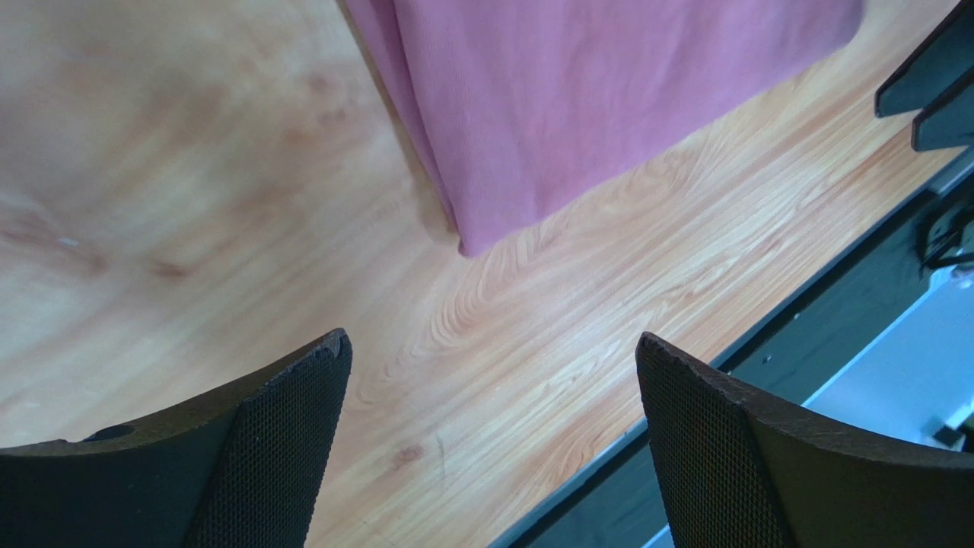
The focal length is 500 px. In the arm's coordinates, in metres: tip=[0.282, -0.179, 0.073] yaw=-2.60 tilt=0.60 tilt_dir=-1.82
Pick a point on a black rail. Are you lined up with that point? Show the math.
Black rail: at (779, 327)
Spot straight below the gripper: (421, 259)
Gap right in the image ≈ 0.275 m
Gap up in the image ≈ -0.111 m
Image right, in the arm's axes = (cos(yaw), sin(yaw)) = (cos(-2.60), sin(-2.60)) = (-0.857, -0.516)
Image up, in the arm's axes = (-sin(yaw), cos(yaw)) = (0.516, -0.857)
Move = gap right × image right + gap up × image up = 0.275 × (-0.857, -0.516) + (-0.111) × (0.516, -0.857) = (-0.293, -0.047) m
New position = tip + move = (0.282, -0.179) + (-0.293, -0.047) = (-0.011, -0.226) m
Length of the move = √((-0.293)² + (-0.047)²) = 0.297 m
Lined up (within 0.02 m)? 0.297 ≥ 0.02, so no
